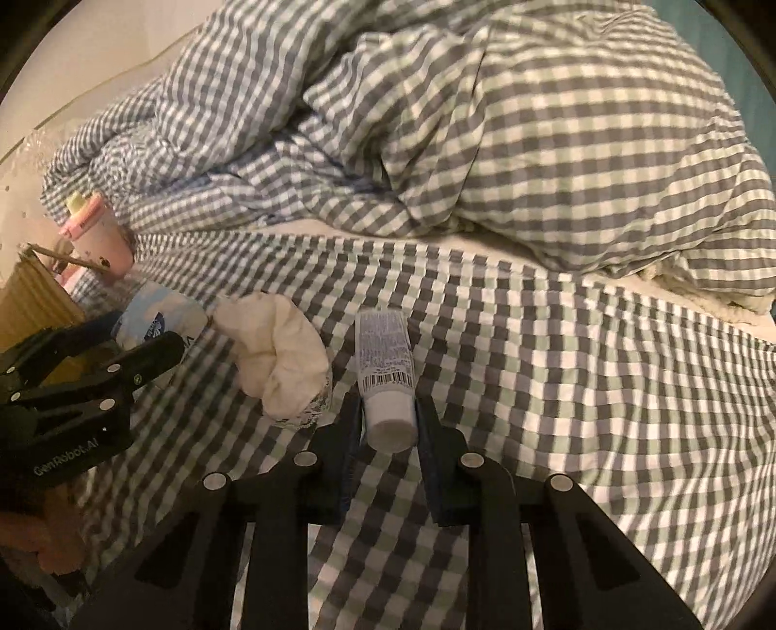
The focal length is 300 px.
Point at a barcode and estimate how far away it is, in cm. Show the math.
Pixel: (388, 380)
Edges: (365, 379), (411, 380)
Size in pixels = √((411 − 365)² + (380 − 379)²) = 46 px
Real size ≈ 1.9 cm
Distance = focal length × real size ÷ size in pixels = 300 × 1.9 ÷ 46 = 12.4 cm
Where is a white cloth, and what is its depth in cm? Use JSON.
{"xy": [282, 359], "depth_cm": 16.6}
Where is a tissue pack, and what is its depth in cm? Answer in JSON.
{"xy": [155, 315], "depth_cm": 13.5}
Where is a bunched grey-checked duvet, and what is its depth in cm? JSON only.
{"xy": [534, 146], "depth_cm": 13.8}
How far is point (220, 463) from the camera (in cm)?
15.0
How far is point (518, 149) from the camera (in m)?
0.144
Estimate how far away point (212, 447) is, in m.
0.158
